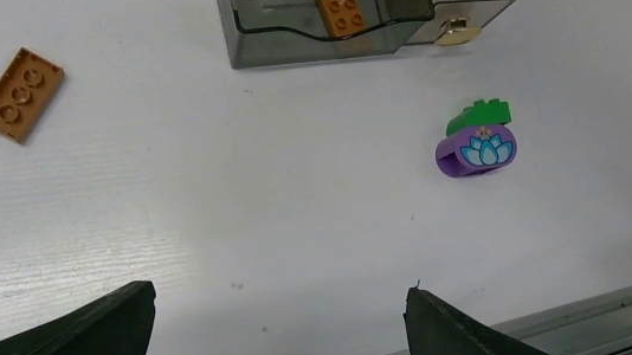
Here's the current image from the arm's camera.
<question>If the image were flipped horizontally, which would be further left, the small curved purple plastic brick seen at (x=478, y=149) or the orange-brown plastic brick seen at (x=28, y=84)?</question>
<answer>The small curved purple plastic brick</answer>
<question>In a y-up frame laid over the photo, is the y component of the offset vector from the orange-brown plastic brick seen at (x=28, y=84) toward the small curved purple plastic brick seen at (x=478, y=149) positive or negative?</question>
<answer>Negative</answer>
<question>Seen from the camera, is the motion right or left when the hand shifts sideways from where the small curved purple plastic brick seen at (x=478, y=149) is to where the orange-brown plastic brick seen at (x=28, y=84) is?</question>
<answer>Left</answer>
